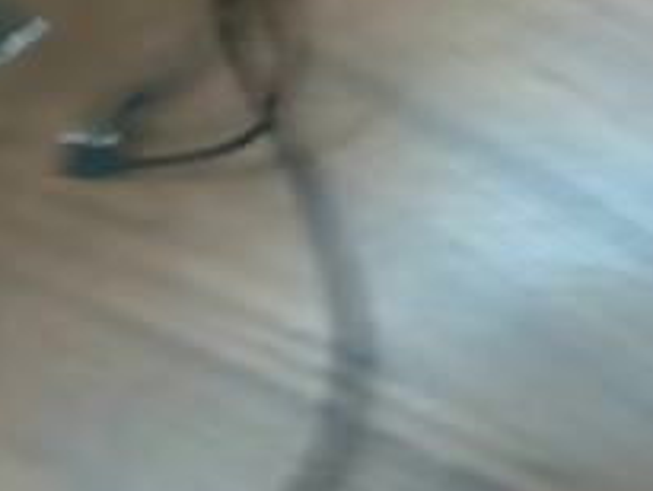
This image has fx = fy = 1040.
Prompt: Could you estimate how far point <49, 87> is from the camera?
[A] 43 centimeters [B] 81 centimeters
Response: A

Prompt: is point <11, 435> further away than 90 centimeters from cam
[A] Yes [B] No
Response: B

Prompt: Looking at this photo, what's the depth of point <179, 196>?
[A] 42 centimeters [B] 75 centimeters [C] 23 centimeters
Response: A

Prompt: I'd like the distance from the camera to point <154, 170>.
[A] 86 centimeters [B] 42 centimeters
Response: B

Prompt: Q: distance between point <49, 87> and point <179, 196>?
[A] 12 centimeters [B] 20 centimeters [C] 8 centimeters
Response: C

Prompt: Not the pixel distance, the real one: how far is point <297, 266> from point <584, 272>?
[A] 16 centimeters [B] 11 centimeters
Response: B

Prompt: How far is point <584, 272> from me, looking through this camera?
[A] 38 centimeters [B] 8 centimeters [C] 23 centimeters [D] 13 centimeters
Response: A

